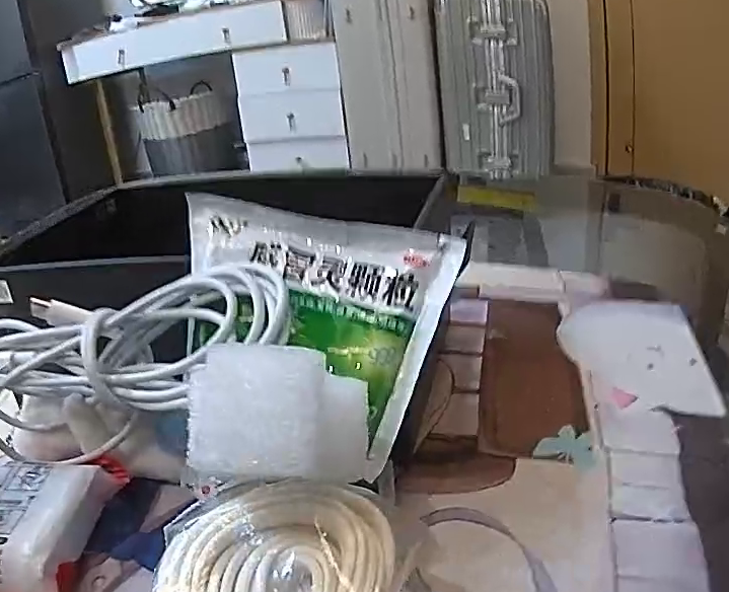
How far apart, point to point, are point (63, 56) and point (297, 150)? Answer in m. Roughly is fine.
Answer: That's roughly 0.95 m.
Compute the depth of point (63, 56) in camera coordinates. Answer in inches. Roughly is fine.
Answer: Approximately 79 in.
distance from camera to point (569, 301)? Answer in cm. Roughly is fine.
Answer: Maybe 33 cm.
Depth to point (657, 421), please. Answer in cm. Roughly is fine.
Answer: That's 23 cm.
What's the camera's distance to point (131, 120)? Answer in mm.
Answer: Point (131, 120) sits about 2322 mm away.
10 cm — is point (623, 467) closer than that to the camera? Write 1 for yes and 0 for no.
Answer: 0
